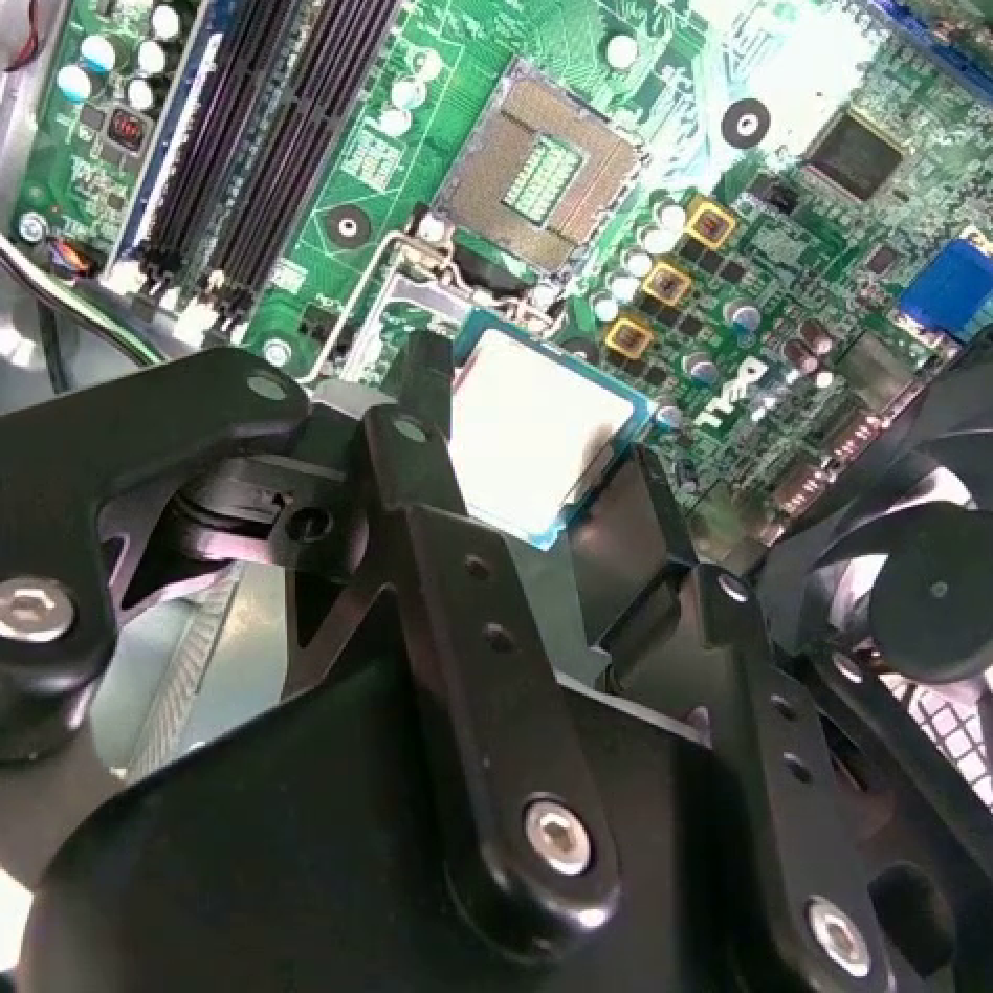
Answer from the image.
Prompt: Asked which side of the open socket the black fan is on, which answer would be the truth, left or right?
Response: Right

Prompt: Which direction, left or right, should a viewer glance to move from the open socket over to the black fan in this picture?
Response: Right

